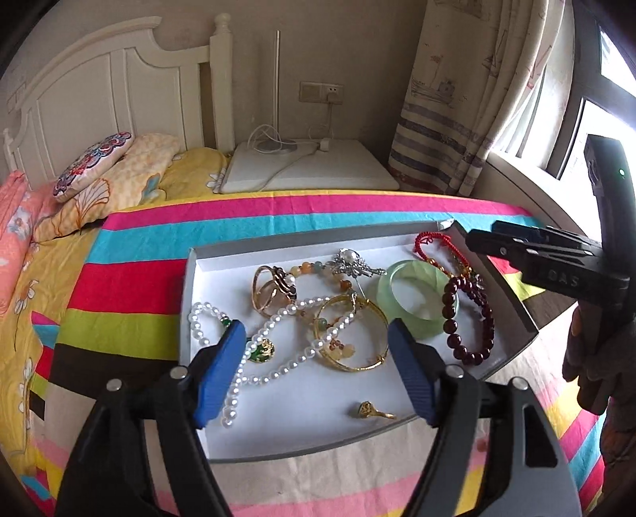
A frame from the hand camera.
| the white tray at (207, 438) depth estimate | 4.6 inches |
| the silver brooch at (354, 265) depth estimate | 8.4 inches |
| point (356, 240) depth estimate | 9.5 inches |
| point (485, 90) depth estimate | 17.1 inches |
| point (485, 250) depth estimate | 6.0 inches |
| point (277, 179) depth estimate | 25.8 inches |
